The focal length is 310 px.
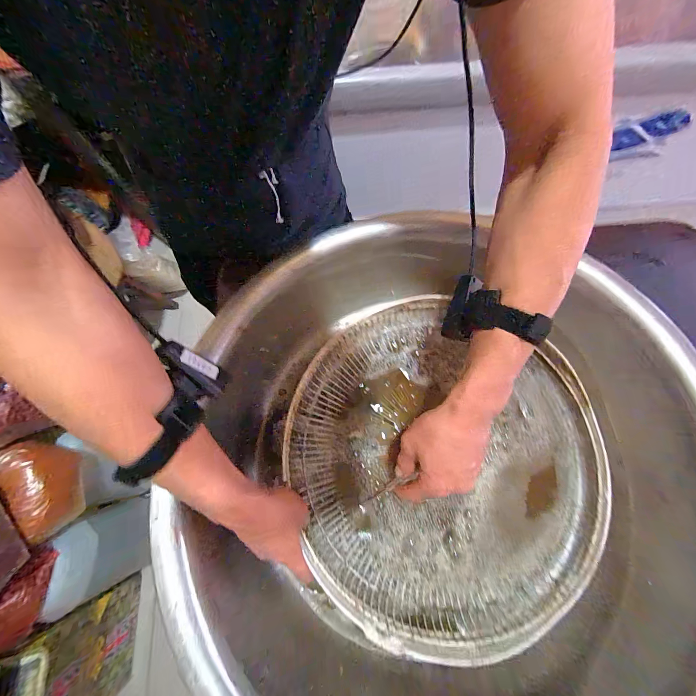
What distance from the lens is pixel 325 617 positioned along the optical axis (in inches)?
16.05

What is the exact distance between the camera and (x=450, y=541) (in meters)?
0.428

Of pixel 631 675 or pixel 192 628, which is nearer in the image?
pixel 192 628

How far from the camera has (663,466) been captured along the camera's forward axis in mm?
377

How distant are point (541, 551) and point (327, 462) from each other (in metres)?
0.319

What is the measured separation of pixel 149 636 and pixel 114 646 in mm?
139

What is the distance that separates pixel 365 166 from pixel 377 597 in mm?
597

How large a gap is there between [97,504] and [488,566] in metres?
0.973

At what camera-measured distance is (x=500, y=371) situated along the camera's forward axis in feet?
0.912

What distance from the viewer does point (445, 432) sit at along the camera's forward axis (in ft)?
0.964

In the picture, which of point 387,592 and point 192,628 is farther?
point 387,592

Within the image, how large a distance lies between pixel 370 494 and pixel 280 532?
0.538 ft

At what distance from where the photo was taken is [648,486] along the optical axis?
392mm

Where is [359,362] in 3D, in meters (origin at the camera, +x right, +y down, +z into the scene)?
(0.019, 0.024, 0.506)

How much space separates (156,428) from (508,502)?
1.523 ft

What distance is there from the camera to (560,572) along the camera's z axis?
40.7 centimetres

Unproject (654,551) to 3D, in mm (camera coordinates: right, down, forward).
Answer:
(379, 251, 378)

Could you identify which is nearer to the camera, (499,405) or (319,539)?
(499,405)

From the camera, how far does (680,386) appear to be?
13.88 inches

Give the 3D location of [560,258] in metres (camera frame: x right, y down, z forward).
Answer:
(0.172, -0.072, 0.248)

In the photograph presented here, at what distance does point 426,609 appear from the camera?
401 mm
